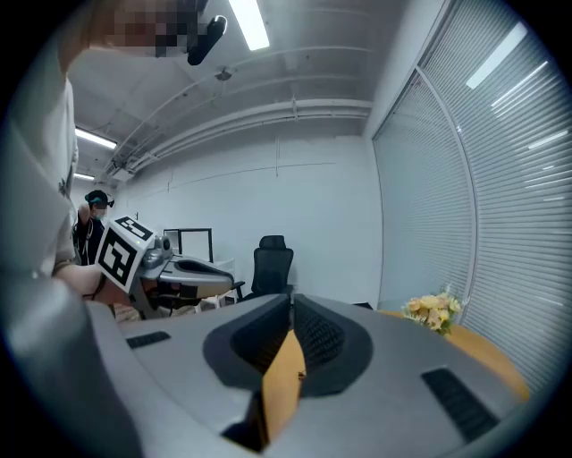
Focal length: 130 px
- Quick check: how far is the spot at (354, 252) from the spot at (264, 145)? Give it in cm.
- Roughly 212.9 centimetres in a straight line.
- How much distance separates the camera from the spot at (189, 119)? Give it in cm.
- 193.8 centimetres from the camera.
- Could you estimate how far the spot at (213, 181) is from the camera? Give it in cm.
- Looks like 209.3 centimetres.
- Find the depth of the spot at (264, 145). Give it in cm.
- About 197.5 centimetres from the camera.
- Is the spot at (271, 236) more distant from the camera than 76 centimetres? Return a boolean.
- true
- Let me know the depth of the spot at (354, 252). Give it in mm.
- The camera is 1706 millimetres from the spot at (354, 252).
